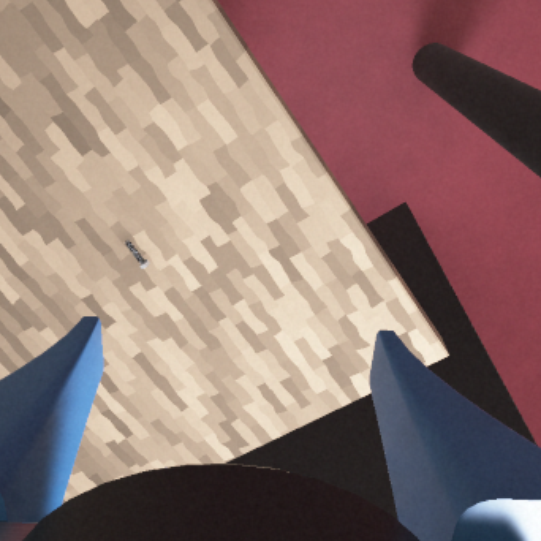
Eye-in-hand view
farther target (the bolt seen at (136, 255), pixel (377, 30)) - pixel (377, 30)
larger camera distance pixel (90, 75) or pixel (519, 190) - pixel (519, 190)
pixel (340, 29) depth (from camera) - 1.23m
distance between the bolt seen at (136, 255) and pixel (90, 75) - 0.14m
